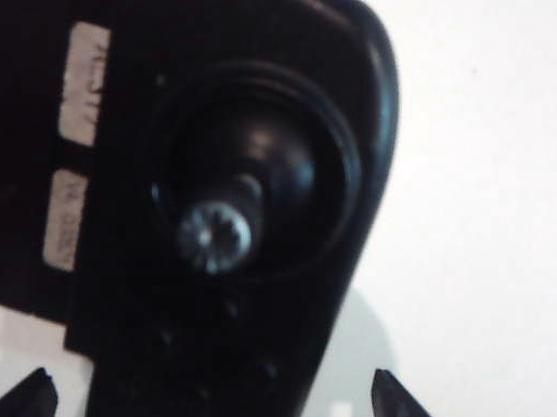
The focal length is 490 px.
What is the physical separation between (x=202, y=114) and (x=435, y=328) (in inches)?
3.36

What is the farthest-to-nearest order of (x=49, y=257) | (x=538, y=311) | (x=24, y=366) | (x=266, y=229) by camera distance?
(x=24, y=366)
(x=538, y=311)
(x=49, y=257)
(x=266, y=229)

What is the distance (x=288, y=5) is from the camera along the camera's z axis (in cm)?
7.2

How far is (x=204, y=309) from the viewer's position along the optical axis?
84mm

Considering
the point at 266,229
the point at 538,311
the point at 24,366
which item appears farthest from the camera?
the point at 24,366

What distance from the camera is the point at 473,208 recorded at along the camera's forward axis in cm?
11.5

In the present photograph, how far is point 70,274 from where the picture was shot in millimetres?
99

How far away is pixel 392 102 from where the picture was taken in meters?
0.075

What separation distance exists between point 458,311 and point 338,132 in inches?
2.85

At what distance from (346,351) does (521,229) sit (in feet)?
0.175

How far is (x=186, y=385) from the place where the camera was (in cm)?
8.9

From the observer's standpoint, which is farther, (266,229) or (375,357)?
(375,357)

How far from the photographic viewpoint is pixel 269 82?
73 mm

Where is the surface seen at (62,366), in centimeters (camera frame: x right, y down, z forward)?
(-6.5, 4.7, 14.7)

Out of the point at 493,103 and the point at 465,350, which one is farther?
the point at 465,350

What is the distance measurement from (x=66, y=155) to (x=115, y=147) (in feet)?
0.048

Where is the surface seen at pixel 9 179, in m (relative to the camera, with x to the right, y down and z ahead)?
(-0.052, -0.006, 0.094)

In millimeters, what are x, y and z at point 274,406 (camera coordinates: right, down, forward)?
(-1, 35, 89)

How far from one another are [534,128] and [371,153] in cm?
5.2

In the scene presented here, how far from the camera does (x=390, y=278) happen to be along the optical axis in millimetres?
124

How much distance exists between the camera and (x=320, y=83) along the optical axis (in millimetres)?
73

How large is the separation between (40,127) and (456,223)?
3.60 inches

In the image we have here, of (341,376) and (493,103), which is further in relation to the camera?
(341,376)
